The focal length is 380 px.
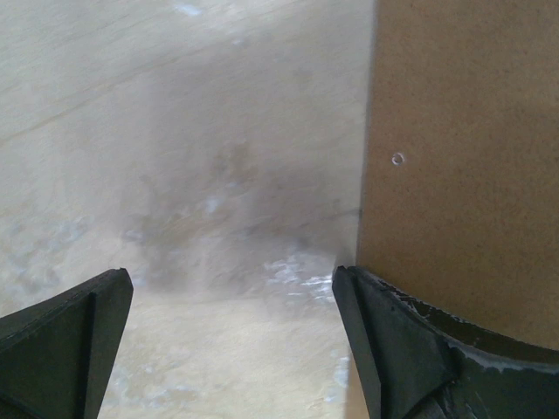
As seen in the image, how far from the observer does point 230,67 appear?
12.3cm

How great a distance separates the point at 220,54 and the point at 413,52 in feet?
0.196

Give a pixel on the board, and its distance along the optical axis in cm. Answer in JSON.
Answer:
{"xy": [492, 131], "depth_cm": 12.1}

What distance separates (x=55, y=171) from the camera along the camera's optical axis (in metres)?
0.149

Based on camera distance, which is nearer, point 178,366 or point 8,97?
point 8,97

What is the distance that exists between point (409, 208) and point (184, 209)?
0.084 metres

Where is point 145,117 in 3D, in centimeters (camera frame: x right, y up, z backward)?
(-4.9, 3.4, -13.4)

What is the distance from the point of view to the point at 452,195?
0.131 metres

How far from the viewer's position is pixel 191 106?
0.427 feet

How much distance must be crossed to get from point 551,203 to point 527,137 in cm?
2.6

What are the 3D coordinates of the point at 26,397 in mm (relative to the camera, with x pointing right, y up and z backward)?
(-55, -41, -77)

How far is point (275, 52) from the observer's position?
0.392ft

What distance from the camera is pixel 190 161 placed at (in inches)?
5.47

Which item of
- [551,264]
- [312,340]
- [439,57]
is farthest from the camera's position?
[312,340]

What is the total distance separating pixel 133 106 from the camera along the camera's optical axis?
133 millimetres

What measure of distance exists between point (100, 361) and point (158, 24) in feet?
0.362

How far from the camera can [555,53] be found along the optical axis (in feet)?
0.363

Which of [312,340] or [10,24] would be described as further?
[312,340]
